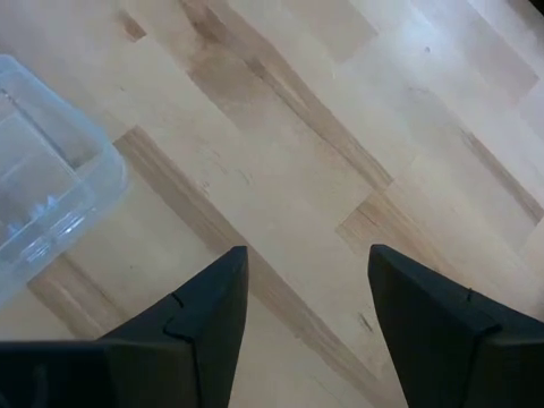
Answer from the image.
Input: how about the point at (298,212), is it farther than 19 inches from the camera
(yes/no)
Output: No
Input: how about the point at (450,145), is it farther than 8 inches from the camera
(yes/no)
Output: Yes
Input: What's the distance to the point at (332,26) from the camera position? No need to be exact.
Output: 10 inches
